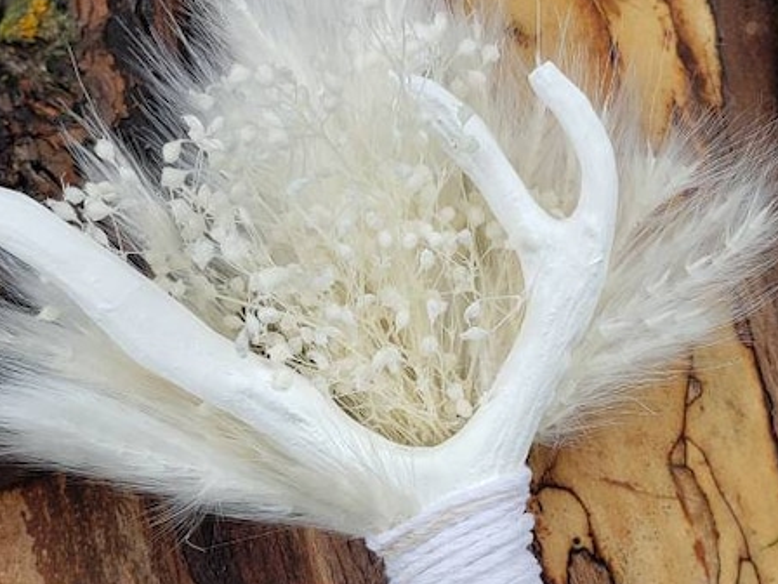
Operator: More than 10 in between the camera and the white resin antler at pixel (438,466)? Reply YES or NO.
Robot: NO
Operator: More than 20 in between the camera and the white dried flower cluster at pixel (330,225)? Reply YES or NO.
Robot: NO
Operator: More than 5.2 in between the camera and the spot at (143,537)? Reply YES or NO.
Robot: YES
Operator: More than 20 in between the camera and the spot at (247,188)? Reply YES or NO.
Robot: NO
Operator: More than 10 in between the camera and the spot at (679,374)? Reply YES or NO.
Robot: NO
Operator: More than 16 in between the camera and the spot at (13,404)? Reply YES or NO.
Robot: NO
